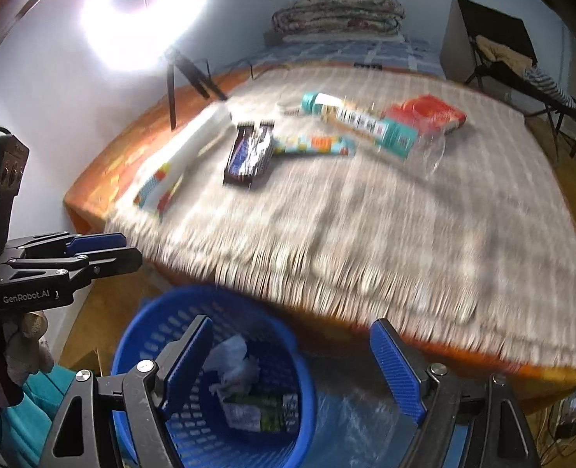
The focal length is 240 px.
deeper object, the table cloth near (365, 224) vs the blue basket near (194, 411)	blue basket
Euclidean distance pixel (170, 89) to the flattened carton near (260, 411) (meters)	0.645
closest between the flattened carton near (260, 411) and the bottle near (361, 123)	bottle
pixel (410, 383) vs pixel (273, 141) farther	pixel (273, 141)
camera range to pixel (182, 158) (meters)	0.275
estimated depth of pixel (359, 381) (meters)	0.354
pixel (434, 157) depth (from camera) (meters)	0.226
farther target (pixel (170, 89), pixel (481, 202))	pixel (170, 89)
